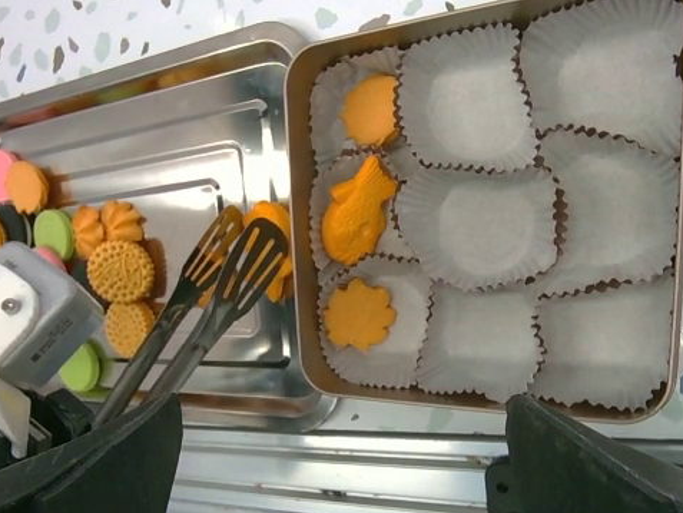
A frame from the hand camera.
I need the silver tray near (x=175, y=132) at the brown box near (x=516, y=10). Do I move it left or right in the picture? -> right
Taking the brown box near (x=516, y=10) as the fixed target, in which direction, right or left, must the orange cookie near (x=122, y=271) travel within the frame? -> right
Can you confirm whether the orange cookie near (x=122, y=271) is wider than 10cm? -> no
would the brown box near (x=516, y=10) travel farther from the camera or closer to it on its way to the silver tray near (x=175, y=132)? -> farther
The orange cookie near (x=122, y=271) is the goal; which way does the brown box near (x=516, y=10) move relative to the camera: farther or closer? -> farther
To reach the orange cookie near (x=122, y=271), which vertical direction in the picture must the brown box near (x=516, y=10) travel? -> down
